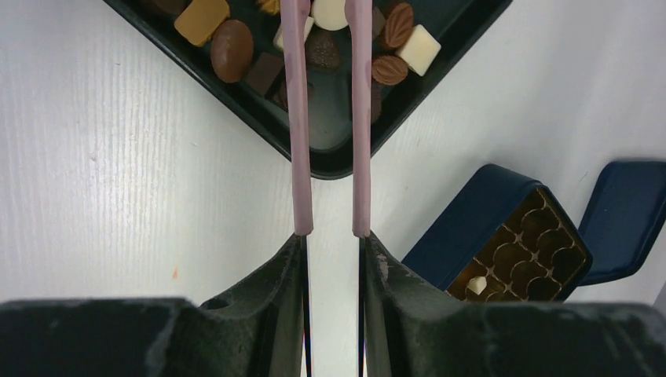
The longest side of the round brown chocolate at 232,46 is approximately 3.6 cm.
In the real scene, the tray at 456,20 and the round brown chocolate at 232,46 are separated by 18.2 cm, point to point.
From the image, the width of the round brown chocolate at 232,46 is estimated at 2.5 cm.
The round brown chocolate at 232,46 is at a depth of 20.5 cm.
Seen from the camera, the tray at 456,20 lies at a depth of 27.4 cm.
